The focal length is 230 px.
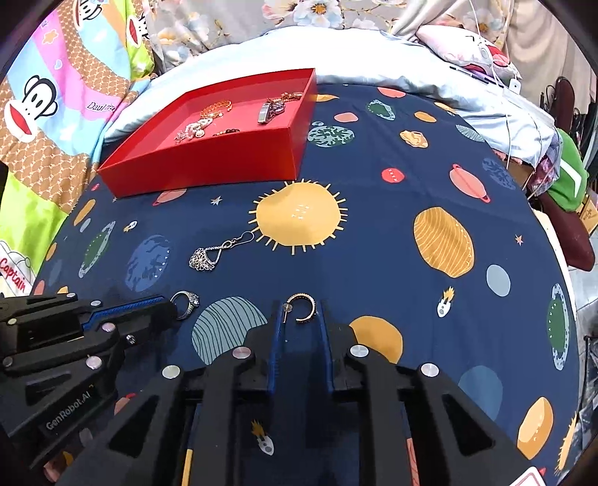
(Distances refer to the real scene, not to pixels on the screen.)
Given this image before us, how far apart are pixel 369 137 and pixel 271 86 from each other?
0.207m

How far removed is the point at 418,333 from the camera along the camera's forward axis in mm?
111

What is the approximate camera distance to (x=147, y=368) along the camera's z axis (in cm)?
11.4

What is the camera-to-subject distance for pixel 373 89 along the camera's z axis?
29.5 cm

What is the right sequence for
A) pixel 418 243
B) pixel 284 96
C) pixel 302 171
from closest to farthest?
pixel 418 243 → pixel 302 171 → pixel 284 96

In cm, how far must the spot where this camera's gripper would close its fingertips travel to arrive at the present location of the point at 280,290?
2.0

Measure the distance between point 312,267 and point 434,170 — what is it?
0.153 m

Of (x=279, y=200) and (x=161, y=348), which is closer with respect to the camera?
(x=161, y=348)

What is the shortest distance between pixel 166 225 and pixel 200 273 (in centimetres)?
7.0

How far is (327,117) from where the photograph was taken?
25.3cm

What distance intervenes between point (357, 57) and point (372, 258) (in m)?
0.534

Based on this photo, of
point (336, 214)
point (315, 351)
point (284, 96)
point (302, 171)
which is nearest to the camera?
point (315, 351)

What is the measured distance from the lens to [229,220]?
6.78 inches

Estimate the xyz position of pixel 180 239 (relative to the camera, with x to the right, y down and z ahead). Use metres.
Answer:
(-0.096, -0.010, 0.170)

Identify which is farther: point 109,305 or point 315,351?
point 109,305

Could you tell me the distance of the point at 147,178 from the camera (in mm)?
194

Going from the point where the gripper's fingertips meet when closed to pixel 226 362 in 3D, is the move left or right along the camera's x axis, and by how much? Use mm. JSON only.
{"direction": "left", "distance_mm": 27}

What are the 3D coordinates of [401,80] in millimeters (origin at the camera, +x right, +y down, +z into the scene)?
(175, -296, 292)

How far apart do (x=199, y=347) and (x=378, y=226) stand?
13.9 centimetres

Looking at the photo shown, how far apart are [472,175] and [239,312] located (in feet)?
0.794

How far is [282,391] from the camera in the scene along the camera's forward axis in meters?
0.104

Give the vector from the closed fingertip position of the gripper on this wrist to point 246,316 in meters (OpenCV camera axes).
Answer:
(-0.032, 0.001, 0.000)

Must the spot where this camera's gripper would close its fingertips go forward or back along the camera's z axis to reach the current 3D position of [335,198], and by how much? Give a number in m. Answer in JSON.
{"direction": "forward", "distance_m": 0.041}

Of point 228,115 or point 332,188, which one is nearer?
point 332,188

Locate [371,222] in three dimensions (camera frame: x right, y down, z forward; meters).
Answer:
(0.050, -0.020, 0.155)

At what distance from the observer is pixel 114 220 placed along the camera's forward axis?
0.662 ft

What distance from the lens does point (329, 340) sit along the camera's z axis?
87 mm
